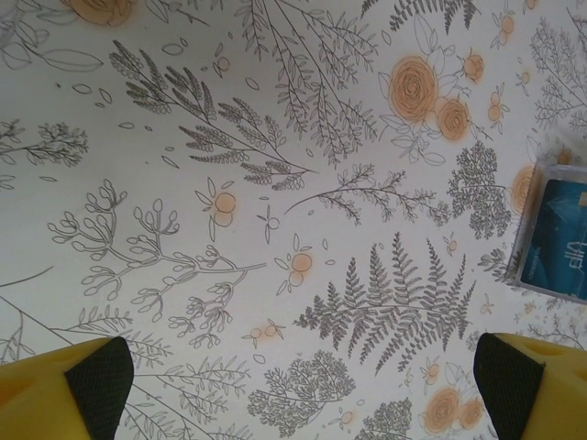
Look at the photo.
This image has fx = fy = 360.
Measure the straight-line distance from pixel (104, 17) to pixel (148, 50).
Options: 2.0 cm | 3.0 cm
2.0 cm
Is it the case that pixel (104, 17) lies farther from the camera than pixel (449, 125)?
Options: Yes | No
No
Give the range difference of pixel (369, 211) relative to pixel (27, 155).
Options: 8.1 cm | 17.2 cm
8.1 cm
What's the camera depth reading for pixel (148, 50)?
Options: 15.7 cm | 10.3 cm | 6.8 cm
15.7 cm
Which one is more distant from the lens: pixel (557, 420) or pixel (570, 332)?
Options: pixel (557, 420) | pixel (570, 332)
pixel (570, 332)
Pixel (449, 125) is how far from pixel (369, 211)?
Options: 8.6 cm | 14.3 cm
8.6 cm
